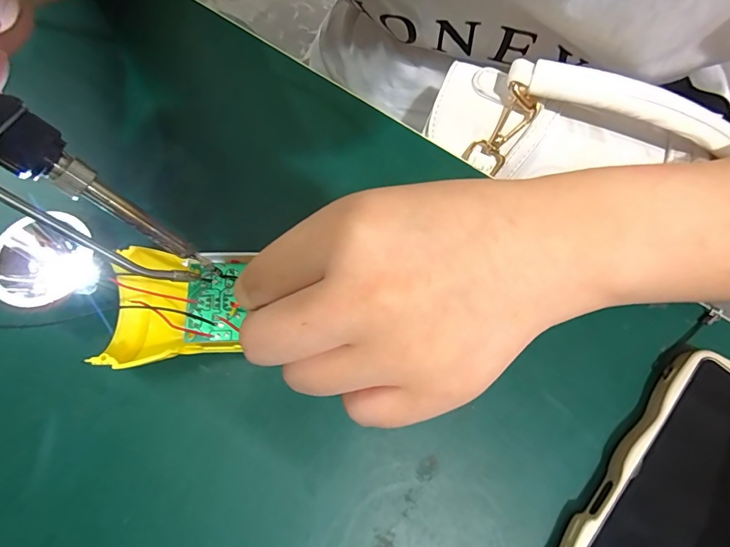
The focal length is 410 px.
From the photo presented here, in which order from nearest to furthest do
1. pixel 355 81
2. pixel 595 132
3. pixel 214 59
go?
pixel 595 132 < pixel 214 59 < pixel 355 81

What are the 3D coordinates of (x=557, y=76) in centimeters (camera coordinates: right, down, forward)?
(9.8, -10.0, 20.9)

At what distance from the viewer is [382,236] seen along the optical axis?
113 millimetres

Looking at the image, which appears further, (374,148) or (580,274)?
(374,148)

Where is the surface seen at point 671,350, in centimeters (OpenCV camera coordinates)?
(15.3, 3.8, 20.6)

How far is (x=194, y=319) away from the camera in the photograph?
17.6 centimetres

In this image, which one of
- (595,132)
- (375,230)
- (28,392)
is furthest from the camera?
(28,392)

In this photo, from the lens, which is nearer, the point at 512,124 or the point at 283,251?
the point at 283,251

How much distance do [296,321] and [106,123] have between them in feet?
0.655

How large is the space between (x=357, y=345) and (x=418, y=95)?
257 millimetres

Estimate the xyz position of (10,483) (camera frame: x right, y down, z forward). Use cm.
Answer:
(-36.4, 21.6, 42.4)

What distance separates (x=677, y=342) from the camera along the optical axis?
0.207m

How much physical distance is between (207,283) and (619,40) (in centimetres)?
22.4

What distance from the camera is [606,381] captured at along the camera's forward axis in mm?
206

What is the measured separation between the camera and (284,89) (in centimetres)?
25.1

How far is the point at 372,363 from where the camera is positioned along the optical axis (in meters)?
0.120

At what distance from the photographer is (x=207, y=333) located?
176 mm

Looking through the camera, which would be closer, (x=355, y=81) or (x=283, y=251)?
(x=283, y=251)

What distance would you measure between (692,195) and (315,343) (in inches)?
5.30

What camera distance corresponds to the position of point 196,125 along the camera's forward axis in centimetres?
24.1

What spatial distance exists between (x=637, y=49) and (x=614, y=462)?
0.643 ft

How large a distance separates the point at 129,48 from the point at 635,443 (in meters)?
0.346

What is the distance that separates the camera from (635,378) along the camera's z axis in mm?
204
